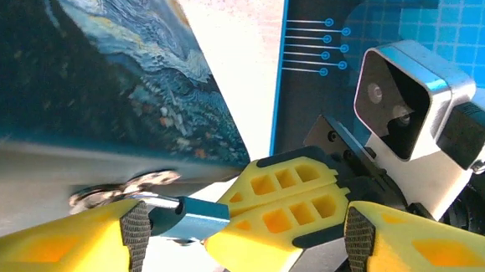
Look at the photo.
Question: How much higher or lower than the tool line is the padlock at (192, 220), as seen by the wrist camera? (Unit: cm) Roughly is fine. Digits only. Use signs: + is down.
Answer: 3

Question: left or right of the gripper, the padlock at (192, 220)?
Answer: left

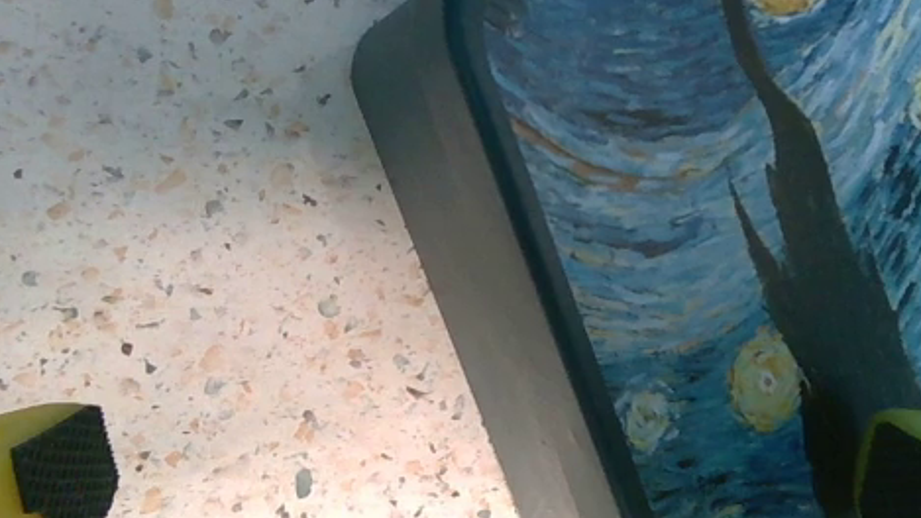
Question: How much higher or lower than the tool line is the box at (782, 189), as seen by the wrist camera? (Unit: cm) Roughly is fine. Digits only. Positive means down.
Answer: -3

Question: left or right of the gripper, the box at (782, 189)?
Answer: right

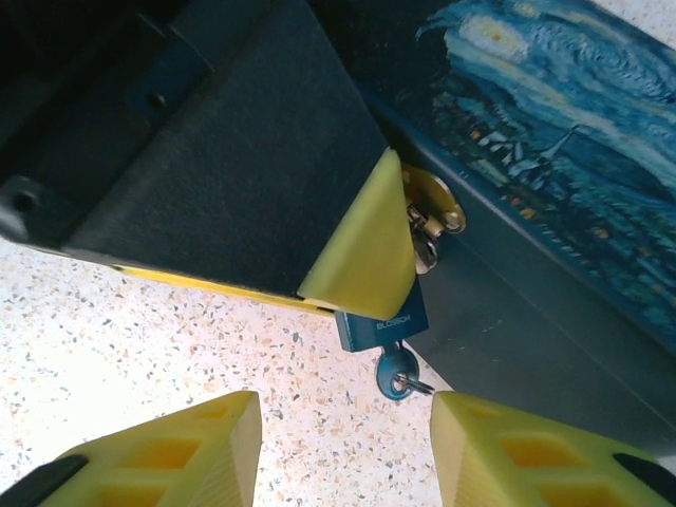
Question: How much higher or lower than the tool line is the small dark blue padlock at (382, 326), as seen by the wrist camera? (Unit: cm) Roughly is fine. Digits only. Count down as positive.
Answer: -1

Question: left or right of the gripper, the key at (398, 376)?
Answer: right

